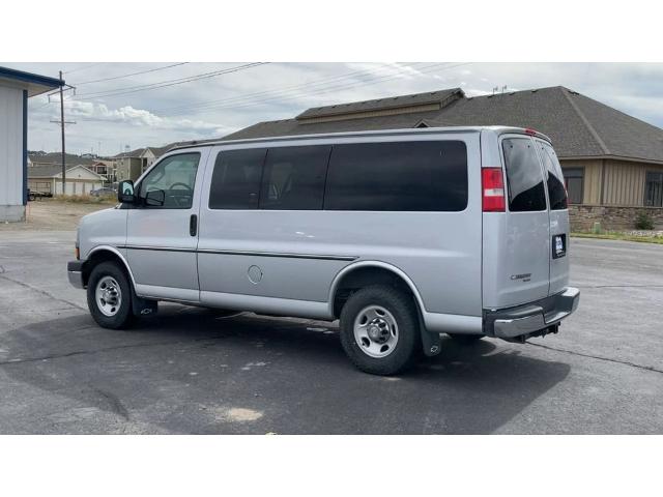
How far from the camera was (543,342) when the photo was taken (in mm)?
7504

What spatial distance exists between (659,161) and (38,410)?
3353cm

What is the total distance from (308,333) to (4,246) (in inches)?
522

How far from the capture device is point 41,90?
1118 inches

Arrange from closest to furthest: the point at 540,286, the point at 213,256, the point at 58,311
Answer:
the point at 540,286, the point at 213,256, the point at 58,311

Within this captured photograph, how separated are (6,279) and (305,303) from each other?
310 inches

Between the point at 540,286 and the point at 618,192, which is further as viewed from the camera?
the point at 618,192

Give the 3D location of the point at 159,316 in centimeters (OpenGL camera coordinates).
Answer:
(-236, -93, -898)

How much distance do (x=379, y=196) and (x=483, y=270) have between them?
3.97 ft

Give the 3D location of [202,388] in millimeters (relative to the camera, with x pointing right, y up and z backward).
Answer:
(-1104, -1202, -5629)

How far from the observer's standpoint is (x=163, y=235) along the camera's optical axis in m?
7.52

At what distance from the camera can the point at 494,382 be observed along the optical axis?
593 cm

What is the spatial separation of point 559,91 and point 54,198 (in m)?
48.3

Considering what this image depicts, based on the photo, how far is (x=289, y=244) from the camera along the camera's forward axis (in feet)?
21.4

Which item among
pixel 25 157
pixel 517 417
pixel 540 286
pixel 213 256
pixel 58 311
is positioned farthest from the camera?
pixel 25 157

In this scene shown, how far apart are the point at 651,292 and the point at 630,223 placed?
22.0 meters

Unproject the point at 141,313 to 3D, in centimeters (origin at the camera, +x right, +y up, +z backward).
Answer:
(-228, -78, -790)

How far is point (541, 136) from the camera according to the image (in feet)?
20.9

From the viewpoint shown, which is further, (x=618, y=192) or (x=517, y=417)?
(x=618, y=192)

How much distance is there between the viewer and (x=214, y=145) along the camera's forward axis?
7344mm

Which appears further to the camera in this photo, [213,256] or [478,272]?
[213,256]

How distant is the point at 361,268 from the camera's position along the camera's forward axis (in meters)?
6.15

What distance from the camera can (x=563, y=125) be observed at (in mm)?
32312
